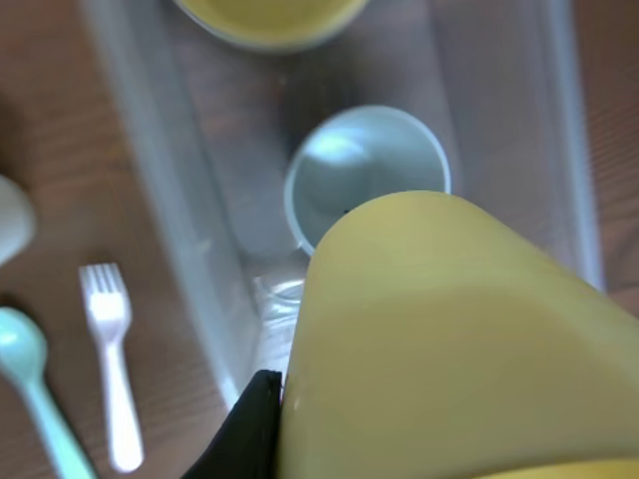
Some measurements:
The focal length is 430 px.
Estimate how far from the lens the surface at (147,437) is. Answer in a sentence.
Measured from the camera, the surface at (147,437) is 0.307 m away.
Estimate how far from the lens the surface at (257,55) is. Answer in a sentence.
Measured from the camera, the surface at (257,55) is 0.265 m away.
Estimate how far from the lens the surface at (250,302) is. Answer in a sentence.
Measured from the camera, the surface at (250,302) is 0.297 m away.
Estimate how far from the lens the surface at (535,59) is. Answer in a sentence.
Measured from the camera, the surface at (535,59) is 0.288 m away.
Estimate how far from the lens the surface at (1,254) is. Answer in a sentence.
Measured from the camera, the surface at (1,254) is 0.233 m away.
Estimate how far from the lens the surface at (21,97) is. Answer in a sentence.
Measured from the camera, the surface at (21,97) is 0.253 m away.
